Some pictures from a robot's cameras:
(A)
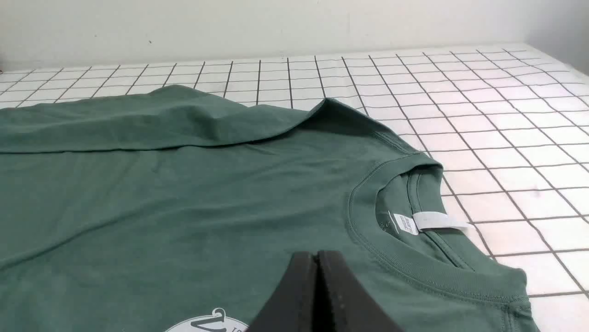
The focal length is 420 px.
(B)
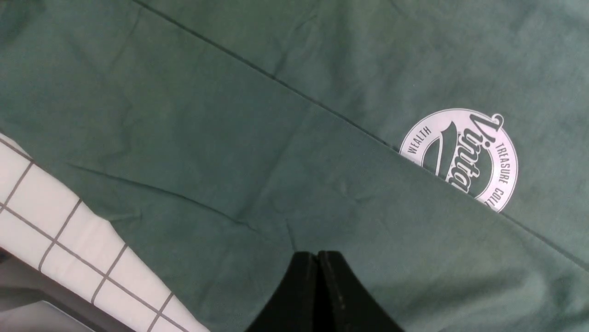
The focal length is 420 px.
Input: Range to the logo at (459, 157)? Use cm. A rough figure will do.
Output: 29
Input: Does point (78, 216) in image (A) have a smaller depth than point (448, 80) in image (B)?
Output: No.
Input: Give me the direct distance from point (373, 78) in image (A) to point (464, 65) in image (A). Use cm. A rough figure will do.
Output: 16
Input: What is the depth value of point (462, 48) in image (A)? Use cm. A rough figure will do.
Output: 74
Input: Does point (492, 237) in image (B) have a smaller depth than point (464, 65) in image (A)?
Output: Yes.
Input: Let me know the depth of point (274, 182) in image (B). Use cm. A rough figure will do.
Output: 30
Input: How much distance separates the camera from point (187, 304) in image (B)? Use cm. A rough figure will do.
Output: 31
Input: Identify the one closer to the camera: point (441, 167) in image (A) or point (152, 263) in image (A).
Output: point (152, 263) in image (A)
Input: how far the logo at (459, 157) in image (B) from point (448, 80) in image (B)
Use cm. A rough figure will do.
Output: 5
